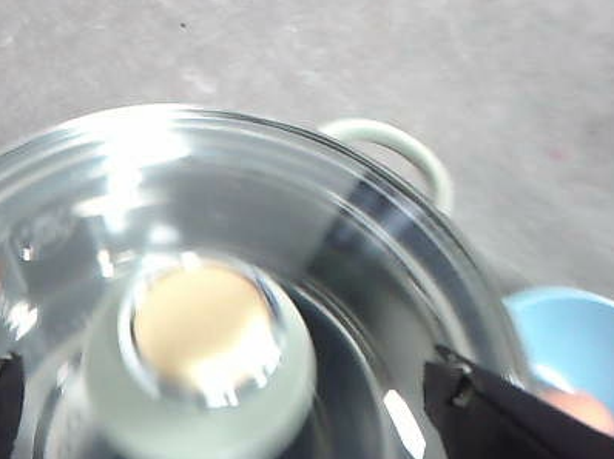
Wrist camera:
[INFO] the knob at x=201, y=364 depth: 189 mm
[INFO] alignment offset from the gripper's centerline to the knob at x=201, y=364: Left: 7 mm, down: 28 mm
